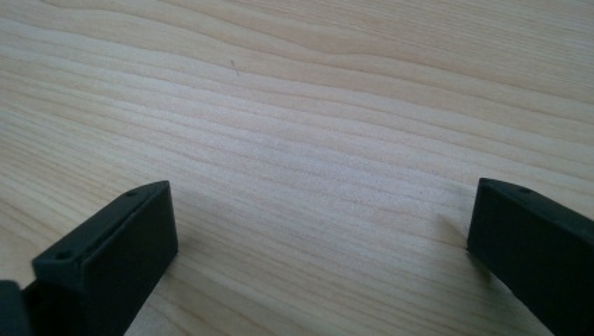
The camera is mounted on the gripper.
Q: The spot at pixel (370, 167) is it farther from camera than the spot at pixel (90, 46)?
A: no
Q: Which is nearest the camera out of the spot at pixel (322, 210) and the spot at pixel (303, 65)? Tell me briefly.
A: Closer: the spot at pixel (322, 210)
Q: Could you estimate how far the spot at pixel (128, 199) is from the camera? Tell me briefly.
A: Its depth is about 0.077 m.
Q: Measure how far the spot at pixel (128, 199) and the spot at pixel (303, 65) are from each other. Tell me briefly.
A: Approximately 0.109 m.
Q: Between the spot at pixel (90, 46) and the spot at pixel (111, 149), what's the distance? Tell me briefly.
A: Around 0.068 m.
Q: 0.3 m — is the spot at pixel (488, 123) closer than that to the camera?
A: yes
